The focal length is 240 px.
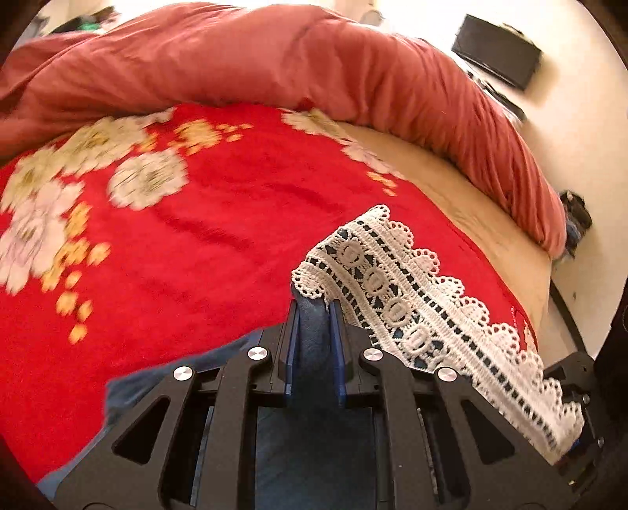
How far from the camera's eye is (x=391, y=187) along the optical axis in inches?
13.72

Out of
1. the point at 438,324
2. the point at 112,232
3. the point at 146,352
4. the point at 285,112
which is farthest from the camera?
the point at 285,112

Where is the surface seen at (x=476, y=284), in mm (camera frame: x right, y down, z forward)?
(216, 44, 267)

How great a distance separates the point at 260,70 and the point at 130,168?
308 mm

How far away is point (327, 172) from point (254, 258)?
181 millimetres

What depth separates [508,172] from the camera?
1.523ft

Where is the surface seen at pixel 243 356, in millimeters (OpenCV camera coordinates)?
(-24, 37, 77)

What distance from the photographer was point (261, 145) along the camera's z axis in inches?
13.10

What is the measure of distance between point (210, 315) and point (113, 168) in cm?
24.3

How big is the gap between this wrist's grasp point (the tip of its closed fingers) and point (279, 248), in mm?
111

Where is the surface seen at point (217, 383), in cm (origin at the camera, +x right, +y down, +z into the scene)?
(-3.2, 4.4, 6.7)

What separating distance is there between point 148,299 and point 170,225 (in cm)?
8.2

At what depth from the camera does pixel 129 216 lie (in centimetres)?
19.4

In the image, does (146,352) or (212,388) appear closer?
(212,388)

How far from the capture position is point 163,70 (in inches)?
10.80

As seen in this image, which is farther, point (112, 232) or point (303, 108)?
point (303, 108)

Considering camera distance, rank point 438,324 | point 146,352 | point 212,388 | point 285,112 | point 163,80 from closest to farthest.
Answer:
point 212,388 → point 438,324 → point 146,352 → point 163,80 → point 285,112

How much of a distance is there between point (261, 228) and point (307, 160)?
15.3cm

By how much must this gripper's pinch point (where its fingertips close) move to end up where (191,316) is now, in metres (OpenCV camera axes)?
(-0.092, 0.014, 0.032)

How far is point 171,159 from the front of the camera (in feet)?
0.853

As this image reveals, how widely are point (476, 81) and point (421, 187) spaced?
1.893m

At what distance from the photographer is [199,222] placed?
22.1 cm

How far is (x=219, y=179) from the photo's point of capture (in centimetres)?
26.8

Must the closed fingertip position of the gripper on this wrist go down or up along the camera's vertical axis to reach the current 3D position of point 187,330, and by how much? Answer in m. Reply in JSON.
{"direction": "down", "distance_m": 0.023}

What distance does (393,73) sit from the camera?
0.428m

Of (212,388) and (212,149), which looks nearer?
(212,388)

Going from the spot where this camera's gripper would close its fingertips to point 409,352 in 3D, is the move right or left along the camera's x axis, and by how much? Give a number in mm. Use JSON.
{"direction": "right", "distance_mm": 44}
